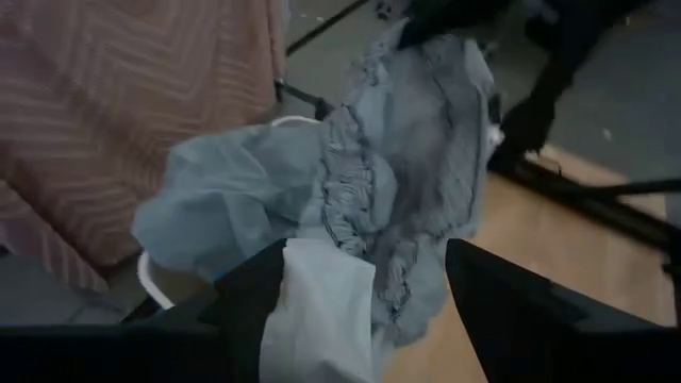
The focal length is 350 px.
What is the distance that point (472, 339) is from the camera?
91 mm

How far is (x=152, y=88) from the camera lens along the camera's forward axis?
3.421ft

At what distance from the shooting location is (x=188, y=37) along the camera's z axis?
107.6 centimetres

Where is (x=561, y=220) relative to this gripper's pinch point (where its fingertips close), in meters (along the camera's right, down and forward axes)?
(0.437, 0.034, 0.589)

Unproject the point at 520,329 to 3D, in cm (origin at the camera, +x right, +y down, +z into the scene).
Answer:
(3.7, 2.8, 7.1)

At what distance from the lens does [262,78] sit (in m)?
1.456

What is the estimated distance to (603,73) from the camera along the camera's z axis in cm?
258.1

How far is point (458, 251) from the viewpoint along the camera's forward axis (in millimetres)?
101

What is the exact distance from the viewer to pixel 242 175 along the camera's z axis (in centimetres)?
26.1

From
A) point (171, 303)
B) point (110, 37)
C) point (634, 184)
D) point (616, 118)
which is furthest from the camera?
point (616, 118)

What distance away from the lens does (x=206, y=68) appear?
1.197m

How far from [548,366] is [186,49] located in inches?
49.43

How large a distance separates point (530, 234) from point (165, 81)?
1.094 metres

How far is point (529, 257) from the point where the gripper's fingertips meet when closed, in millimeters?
628

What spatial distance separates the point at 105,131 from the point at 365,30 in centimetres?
215.2

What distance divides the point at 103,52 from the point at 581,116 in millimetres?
2519

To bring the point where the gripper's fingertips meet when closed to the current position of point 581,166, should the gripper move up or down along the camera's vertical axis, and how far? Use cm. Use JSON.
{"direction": "up", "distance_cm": 8.4}

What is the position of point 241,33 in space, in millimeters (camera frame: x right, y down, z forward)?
(-377, -597, 1269)

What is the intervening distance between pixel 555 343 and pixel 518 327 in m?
0.011

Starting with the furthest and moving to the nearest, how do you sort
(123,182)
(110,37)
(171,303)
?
1. (123,182)
2. (110,37)
3. (171,303)

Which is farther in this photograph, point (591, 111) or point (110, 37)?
point (591, 111)

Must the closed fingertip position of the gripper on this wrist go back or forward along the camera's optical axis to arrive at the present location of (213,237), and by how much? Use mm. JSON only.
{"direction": "forward", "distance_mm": 144}

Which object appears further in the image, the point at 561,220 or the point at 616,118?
the point at 616,118

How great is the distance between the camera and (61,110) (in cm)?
83.8

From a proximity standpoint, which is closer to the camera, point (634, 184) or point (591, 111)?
point (634, 184)

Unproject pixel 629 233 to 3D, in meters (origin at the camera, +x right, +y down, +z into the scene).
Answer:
(0.591, 0.080, 0.702)

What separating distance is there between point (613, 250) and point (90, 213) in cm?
129.5
